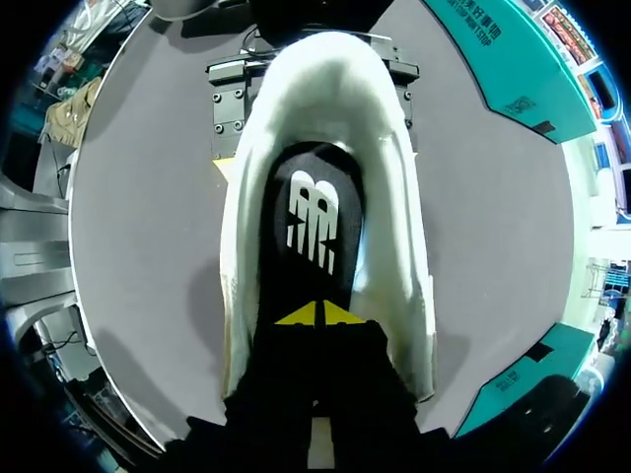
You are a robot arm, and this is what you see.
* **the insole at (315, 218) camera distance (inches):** 4.7
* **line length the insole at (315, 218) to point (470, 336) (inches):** 8.8
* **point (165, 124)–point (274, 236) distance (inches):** 7.0
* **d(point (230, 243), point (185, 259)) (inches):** 4.7
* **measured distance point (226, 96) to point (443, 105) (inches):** 8.2
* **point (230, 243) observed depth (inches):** 2.8
